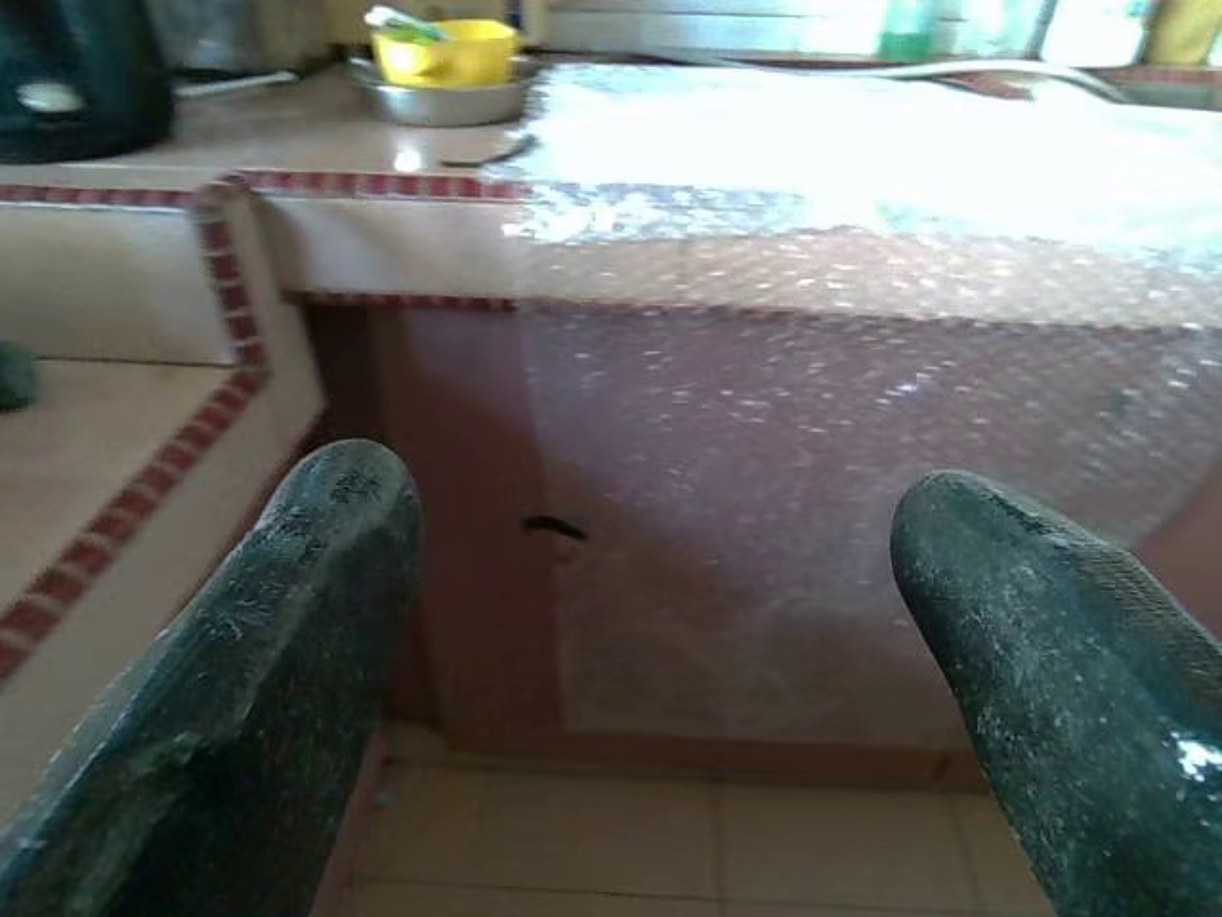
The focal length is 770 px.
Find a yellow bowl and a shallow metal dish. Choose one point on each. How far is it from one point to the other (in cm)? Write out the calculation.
Yellow bowl: at (478, 52), depth ≈ 56.1 cm
Shallow metal dish: at (413, 106), depth ≈ 55.3 cm
Offset across the image ≈ 6.3 cm
Depth offset = 56.1 − 55.3 = 0.8 cm
Total distance = √(offset across the image² + depth offset²) = √(6.3² + 0.8²) = 6.4 cm
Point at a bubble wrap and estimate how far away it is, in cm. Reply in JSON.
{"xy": [799, 319], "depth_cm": 47.8}
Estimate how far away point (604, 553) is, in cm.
67.5
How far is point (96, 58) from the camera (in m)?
0.478
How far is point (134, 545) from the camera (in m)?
0.389
